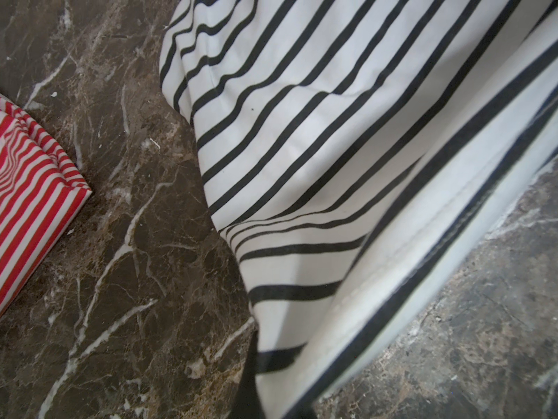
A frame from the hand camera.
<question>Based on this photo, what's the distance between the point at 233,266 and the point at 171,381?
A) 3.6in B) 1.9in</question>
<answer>A</answer>
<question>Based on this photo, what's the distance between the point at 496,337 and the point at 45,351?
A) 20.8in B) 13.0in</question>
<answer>B</answer>
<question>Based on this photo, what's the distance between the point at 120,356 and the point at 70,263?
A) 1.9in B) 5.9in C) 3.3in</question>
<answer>C</answer>
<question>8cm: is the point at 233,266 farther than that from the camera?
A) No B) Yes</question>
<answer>B</answer>
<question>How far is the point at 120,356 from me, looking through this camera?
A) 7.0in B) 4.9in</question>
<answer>A</answer>
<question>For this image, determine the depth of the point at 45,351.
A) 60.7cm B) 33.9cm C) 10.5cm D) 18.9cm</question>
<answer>D</answer>
